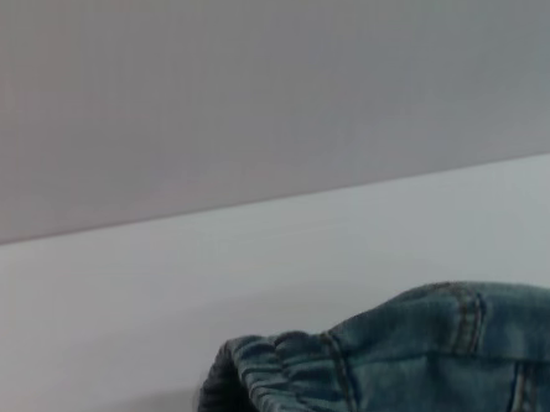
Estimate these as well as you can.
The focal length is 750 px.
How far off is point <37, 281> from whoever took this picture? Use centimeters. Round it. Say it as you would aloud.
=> Thirty-six centimetres
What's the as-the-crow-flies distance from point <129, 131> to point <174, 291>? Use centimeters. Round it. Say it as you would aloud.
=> Eight centimetres
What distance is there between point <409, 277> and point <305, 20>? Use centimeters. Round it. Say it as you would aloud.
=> Fourteen centimetres
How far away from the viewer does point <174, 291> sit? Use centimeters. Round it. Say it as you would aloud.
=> Thirty-seven centimetres
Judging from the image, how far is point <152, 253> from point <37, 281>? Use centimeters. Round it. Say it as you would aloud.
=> Six centimetres
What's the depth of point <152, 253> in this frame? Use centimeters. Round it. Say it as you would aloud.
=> Thirty-eight centimetres
